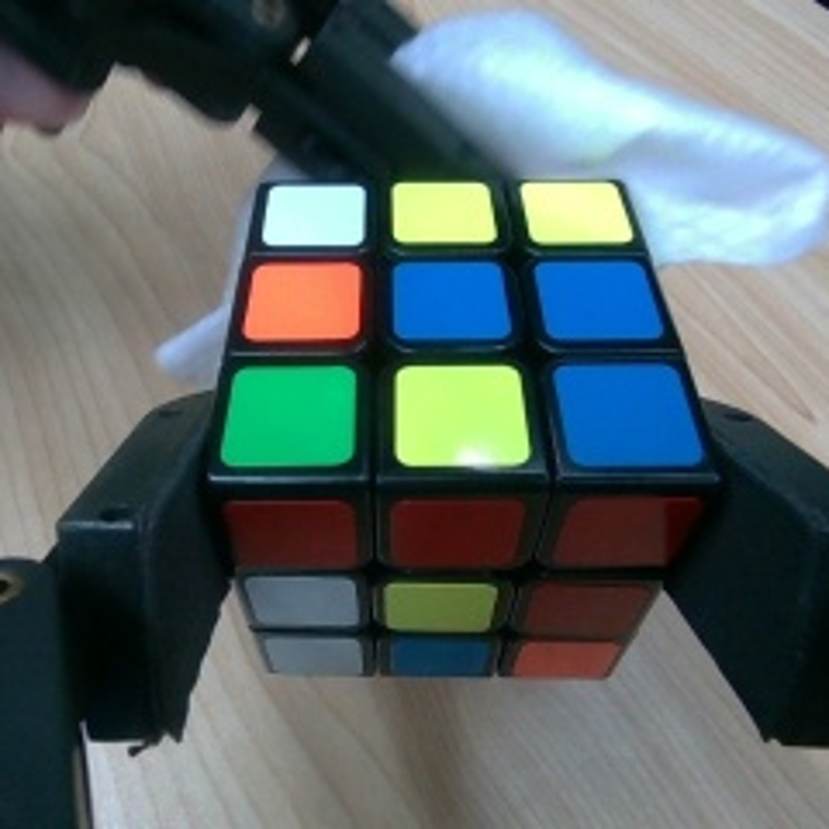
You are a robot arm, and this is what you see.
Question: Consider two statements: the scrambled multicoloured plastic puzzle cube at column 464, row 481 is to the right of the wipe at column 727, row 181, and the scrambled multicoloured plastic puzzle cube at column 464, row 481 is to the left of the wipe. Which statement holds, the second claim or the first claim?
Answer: The second claim

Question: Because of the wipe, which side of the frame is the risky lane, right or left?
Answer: Right

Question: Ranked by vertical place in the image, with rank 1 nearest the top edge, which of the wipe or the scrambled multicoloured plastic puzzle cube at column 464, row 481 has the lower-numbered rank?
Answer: The wipe

